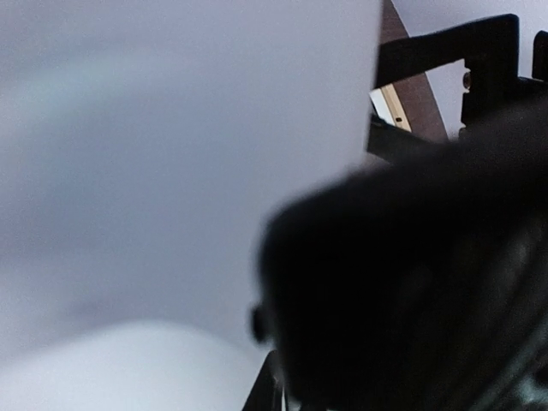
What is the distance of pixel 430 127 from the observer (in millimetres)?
399

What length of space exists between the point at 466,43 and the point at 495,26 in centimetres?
1.4

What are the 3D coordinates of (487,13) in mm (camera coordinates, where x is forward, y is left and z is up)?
(323, -354, 344)

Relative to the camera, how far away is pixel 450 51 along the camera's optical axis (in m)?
0.065

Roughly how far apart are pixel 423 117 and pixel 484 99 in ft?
1.190

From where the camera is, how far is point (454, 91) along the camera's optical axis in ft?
1.412

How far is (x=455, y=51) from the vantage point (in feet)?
0.212

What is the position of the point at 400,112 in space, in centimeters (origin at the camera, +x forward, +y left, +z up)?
(29.0, -13.3, 11.3)

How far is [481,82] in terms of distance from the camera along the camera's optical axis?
71 millimetres

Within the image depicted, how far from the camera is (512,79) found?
6.7 cm

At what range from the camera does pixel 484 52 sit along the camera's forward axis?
64mm

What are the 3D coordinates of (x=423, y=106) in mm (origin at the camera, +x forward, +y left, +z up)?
(389, -220, 166)

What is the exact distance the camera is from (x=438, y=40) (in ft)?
0.209

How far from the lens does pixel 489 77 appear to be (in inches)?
2.69
